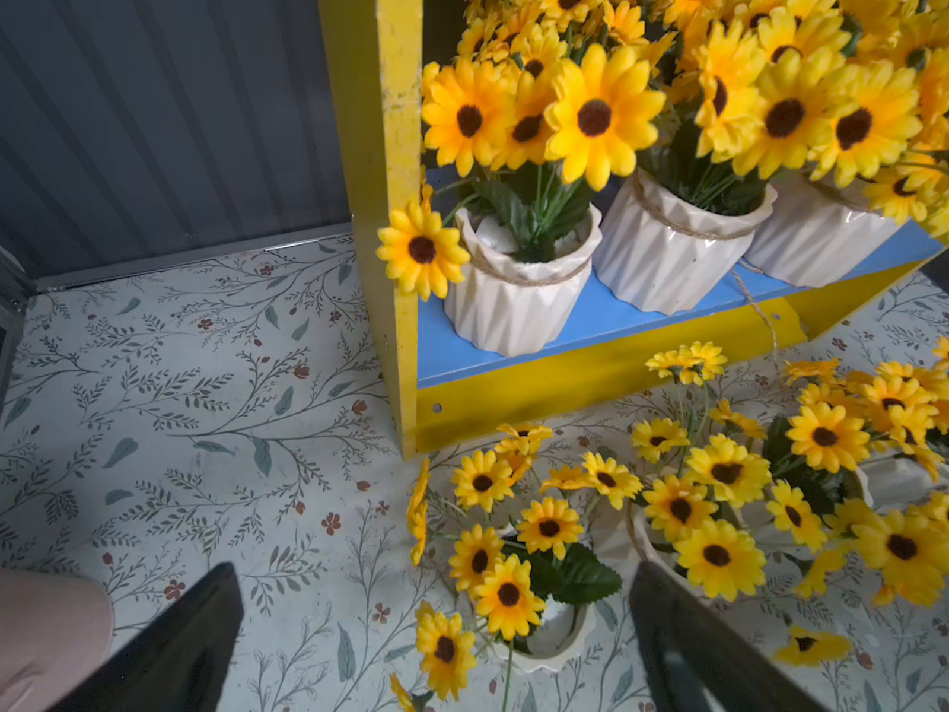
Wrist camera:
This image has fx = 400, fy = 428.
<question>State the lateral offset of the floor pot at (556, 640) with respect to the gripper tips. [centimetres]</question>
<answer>right 8.0</answer>
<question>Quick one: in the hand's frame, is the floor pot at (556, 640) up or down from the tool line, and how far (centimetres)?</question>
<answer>down 18.5</answer>
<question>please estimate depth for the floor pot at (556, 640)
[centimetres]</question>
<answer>26.1</answer>
